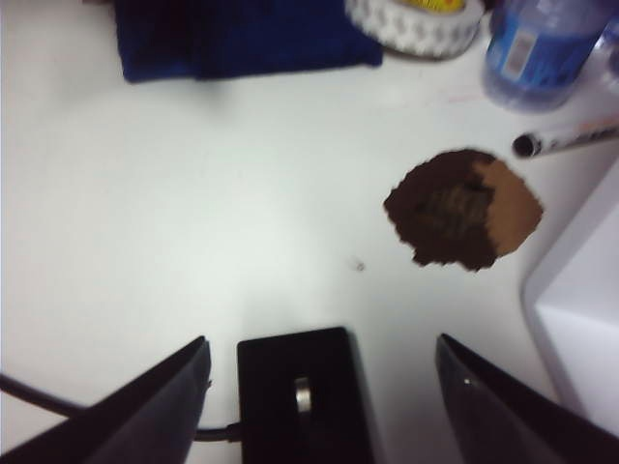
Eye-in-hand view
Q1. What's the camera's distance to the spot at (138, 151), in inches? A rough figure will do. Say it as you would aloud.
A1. Twelve inches

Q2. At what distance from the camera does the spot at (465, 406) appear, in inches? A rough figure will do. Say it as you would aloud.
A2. Four inches

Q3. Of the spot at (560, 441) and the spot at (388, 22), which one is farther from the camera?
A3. The spot at (388, 22)

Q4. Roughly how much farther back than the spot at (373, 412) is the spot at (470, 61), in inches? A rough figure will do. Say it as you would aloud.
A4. Six inches

